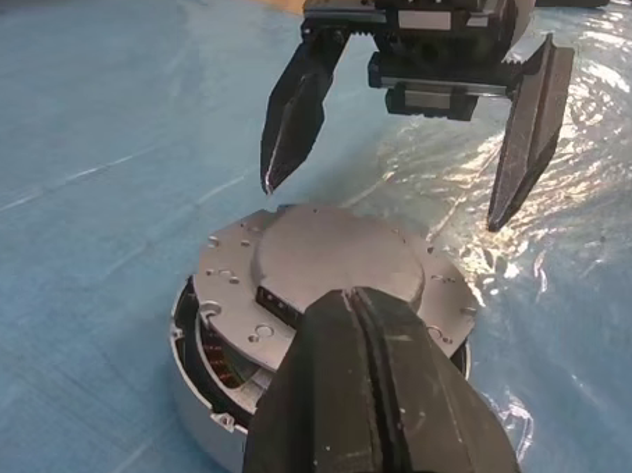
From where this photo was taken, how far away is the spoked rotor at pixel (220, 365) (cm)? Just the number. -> 14.7
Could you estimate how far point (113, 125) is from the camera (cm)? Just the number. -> 33.7
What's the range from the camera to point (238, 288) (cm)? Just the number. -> 16.0
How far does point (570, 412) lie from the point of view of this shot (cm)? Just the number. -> 20.2
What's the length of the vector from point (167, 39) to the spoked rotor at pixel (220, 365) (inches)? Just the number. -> 15.9
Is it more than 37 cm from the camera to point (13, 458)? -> No.
